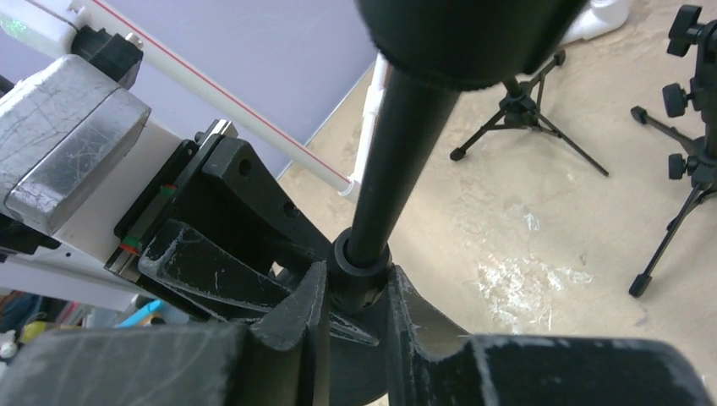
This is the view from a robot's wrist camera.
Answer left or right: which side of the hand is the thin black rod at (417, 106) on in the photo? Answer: Right
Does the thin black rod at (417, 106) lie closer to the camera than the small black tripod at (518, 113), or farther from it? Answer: Closer
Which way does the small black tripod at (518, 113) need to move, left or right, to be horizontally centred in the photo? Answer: Left
